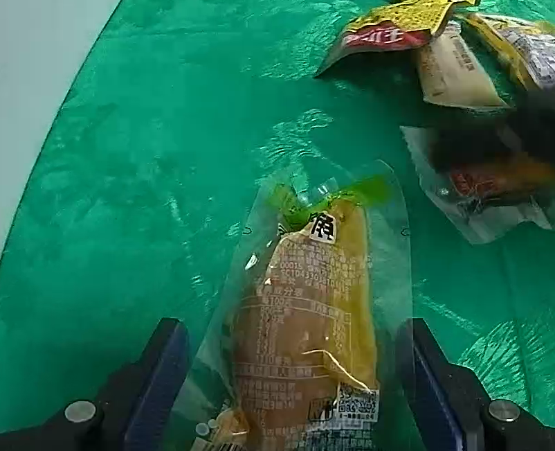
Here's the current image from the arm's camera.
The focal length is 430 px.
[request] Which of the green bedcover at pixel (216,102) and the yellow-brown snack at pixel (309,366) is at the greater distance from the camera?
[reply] The green bedcover.
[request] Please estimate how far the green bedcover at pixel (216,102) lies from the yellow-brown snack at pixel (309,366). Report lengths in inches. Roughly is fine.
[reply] Roughly 5 in.
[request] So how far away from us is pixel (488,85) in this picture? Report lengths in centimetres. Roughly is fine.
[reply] Roughly 18 cm.
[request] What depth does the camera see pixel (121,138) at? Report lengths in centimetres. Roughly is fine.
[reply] Roughly 18 cm.
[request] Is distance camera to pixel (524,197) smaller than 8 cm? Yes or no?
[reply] No.
